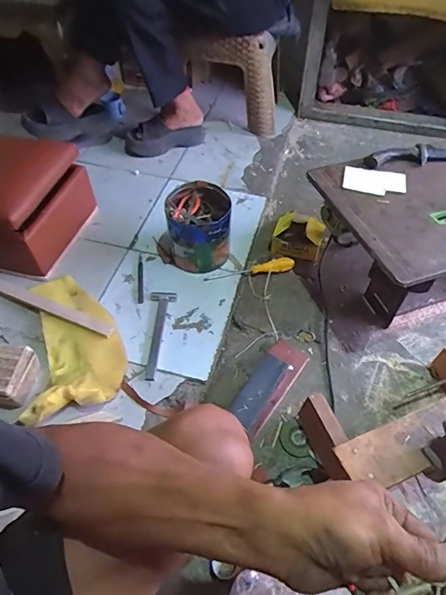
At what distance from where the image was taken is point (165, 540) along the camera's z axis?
0.323 meters

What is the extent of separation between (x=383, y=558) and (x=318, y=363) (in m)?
0.588

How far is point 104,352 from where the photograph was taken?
804 millimetres

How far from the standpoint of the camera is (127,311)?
91.1 centimetres

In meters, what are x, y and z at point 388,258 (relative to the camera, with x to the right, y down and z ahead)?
(0.283, -0.067, 0.704)

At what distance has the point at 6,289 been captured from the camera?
0.911 metres

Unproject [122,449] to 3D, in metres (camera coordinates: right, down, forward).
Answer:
(-0.087, 0.132, 0.359)

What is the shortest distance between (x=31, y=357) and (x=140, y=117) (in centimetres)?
90.0

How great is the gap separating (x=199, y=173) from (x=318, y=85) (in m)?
0.569

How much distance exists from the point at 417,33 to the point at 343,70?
0.823ft

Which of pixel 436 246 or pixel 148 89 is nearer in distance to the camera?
pixel 436 246

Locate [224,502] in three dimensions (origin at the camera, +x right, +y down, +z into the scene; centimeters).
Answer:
(0.1, 15.3, 30.8)

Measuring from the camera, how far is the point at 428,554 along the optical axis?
10.97 inches

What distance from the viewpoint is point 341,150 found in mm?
1377

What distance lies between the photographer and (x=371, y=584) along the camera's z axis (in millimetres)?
296

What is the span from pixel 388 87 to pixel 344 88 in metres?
0.153

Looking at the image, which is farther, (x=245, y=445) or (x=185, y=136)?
(x=185, y=136)

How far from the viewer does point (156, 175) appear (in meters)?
1.284

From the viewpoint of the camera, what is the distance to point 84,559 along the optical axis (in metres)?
0.391

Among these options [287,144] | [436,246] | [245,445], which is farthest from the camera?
[287,144]

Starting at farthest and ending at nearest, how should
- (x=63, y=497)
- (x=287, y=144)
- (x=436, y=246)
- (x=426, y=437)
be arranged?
(x=287, y=144) → (x=436, y=246) → (x=426, y=437) → (x=63, y=497)

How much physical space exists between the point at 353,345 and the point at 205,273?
14.55 inches

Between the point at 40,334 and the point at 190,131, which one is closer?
the point at 40,334
